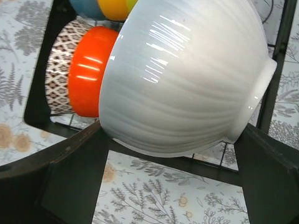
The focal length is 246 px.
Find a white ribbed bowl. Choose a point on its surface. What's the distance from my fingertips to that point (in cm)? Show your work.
Where the fingertips would meet: at (171, 124), depth ≈ 14.9 cm
White ribbed bowl: at (186, 59), depth ≈ 10.1 cm
Forward = object depth − fingertip depth = 10.1 − 14.9 = -4.8 cm
Right of the fingertips ≈ 0.7 cm
Down from the fingertips ≈ -3.3 cm
Total distance = √(forward² + right² + down²) = √((-4.8)² + 0.7² + (-3.3)²) = 5.9 cm
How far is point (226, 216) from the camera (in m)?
0.320
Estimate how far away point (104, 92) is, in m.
0.112
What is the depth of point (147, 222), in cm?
34.0
